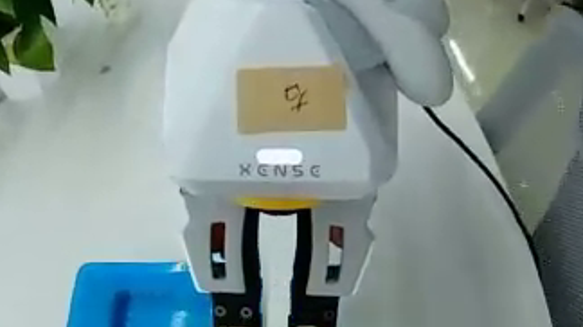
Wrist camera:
**Question:** Suppose two copies of the blue container near <137, 315> slid sideways at the same speed in opposite directions. Which way, right or left, is the one that exits the photo first going?
**Answer:** Left.

**Question:** For a grab at the centre of this view, which way should the robot correct to get the blue container near <137, 315>, right or left?
**Answer:** Left.

